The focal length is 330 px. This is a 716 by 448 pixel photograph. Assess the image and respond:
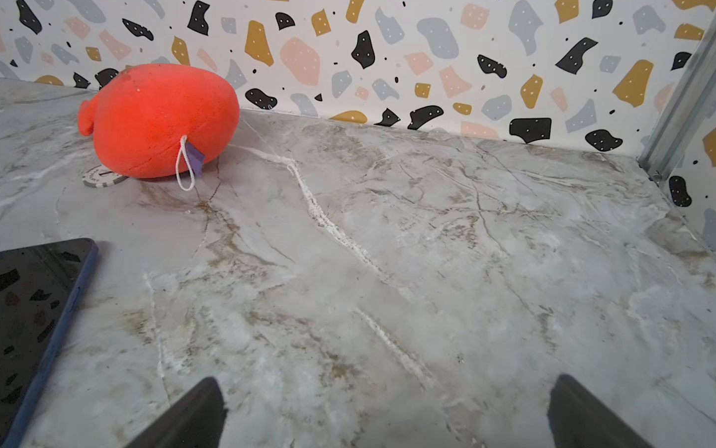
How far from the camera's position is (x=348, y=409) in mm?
192

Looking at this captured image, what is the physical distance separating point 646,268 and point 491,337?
16.1 cm

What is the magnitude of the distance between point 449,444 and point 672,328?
185 mm

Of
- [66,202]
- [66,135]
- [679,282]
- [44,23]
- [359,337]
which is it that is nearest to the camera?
[359,337]

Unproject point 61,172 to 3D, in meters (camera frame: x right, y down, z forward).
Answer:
(-0.293, -0.049, 0.362)

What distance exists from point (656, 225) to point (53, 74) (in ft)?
2.780

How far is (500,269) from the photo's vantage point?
263mm

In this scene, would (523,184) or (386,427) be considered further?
(523,184)

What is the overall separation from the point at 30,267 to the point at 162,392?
0.147 meters

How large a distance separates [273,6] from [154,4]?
169 mm

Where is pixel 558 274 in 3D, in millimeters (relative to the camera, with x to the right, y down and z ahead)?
(162, 38, 258)

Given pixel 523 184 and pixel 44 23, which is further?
pixel 44 23

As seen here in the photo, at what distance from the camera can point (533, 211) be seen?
12.38 inches

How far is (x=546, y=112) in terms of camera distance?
425mm

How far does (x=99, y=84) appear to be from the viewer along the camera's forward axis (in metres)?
0.564

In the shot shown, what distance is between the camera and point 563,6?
1.158ft

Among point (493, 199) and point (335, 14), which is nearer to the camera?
point (493, 199)

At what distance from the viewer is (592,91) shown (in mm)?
396

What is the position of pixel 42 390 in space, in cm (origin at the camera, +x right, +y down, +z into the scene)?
(-17.3, 8.5, 20.9)

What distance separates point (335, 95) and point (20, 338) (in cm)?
39.1

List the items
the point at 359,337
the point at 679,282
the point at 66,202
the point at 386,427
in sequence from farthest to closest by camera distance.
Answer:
the point at 66,202
the point at 679,282
the point at 359,337
the point at 386,427

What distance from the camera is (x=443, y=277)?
25.9cm

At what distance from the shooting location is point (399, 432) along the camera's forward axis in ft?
0.602
